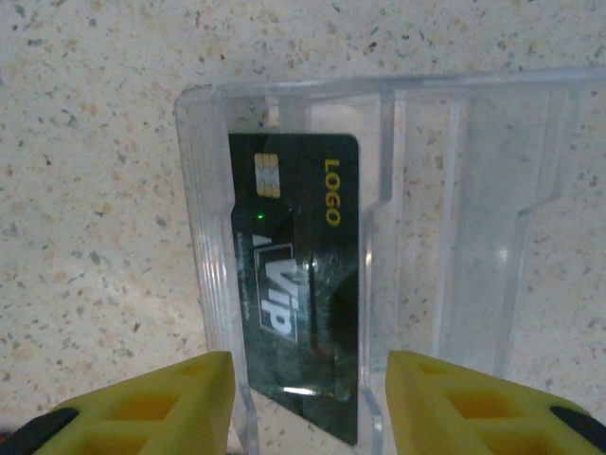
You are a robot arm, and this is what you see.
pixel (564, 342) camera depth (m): 0.15
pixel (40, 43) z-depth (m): 0.11
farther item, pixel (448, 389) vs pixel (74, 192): pixel (74, 192)
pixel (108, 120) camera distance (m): 0.11
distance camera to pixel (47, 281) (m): 0.13
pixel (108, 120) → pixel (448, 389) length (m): 0.12
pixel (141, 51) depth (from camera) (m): 0.11
